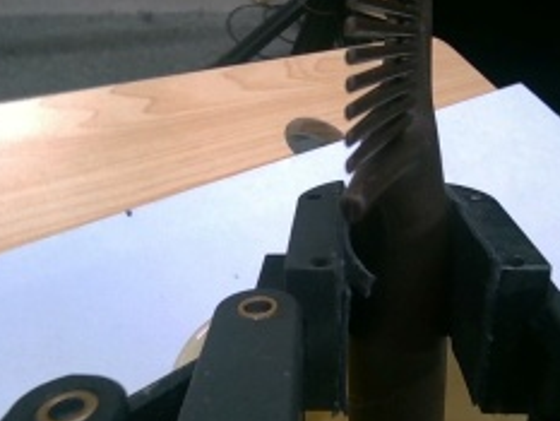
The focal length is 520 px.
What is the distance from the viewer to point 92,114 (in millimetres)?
309

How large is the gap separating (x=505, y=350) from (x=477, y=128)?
357 millimetres

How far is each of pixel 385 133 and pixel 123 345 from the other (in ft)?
0.509

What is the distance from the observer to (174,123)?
0.325 meters

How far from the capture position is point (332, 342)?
0.079 metres

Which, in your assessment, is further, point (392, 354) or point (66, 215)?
point (66, 215)

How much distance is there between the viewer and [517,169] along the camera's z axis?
38.1 cm

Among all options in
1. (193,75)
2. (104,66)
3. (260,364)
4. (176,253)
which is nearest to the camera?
(260,364)

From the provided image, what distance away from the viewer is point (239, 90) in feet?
1.205

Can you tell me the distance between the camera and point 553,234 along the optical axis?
34.3cm

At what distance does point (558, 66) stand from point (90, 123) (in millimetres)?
1045

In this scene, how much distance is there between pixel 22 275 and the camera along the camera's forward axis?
21.3cm

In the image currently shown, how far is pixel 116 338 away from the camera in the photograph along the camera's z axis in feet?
0.682

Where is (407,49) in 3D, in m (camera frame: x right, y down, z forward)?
(0.022, -0.027, 0.086)

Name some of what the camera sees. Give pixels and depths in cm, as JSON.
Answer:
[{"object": "upright comb", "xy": [395, 159], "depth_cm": 8.9}]

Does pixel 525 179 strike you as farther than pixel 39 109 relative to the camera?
Yes

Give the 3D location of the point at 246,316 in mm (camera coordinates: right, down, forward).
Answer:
(-4, 14, 72)

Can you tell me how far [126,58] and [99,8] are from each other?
212 mm
